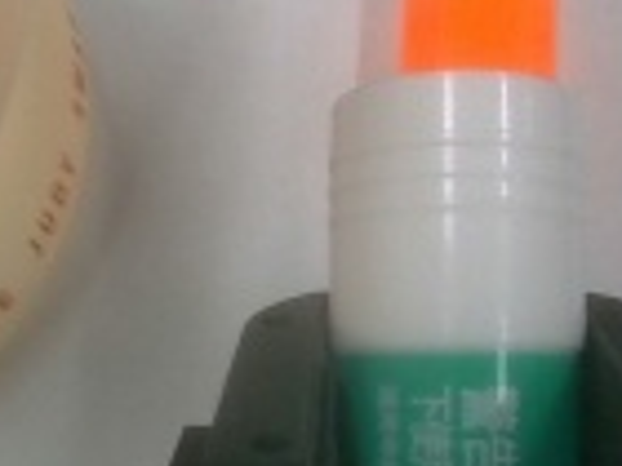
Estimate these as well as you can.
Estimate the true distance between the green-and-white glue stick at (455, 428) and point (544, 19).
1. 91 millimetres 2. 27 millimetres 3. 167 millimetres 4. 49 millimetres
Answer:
1
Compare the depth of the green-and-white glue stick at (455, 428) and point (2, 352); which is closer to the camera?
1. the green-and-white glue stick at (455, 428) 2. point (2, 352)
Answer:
1
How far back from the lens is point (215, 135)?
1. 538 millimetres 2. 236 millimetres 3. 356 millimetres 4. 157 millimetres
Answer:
4
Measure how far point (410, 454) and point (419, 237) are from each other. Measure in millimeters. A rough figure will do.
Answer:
19 millimetres.
